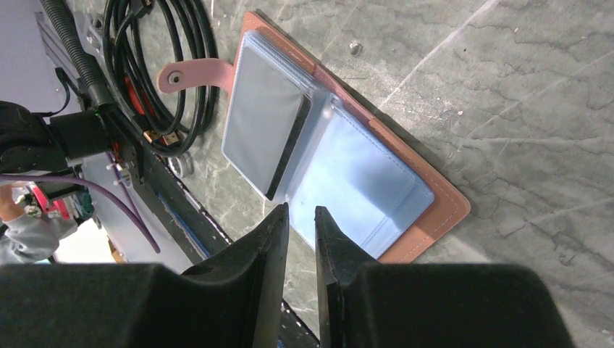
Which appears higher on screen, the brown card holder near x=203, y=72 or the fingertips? The brown card holder near x=203, y=72.
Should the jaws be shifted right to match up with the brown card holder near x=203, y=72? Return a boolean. False
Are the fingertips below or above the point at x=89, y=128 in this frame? Below.
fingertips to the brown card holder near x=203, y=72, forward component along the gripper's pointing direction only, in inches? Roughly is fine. Approximately 4 inches.
